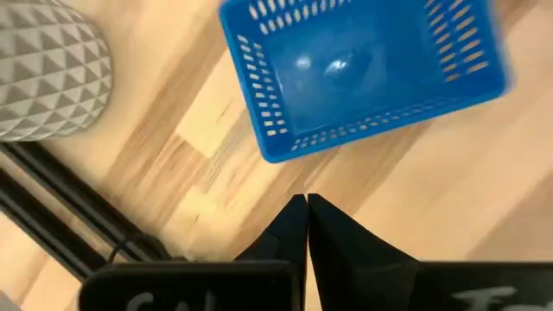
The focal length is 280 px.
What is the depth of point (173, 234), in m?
0.27
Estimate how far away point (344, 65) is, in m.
0.23
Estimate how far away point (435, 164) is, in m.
0.22
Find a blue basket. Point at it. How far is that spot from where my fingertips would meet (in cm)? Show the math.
Where the fingertips would meet: at (305, 207), depth ≈ 11.0 cm
Blue basket: at (356, 67), depth ≈ 22.7 cm
Forward = object depth − fingertip depth = 22.7 − 11.0 = 11.7 cm
Right of the fingertips ≈ 5.3 cm
Down from the fingertips ≈ -9.3 cm
Total distance = √(forward² + right² + down²) = √(11.7² + 5.3² + (-9.3)²) = 15.9 cm
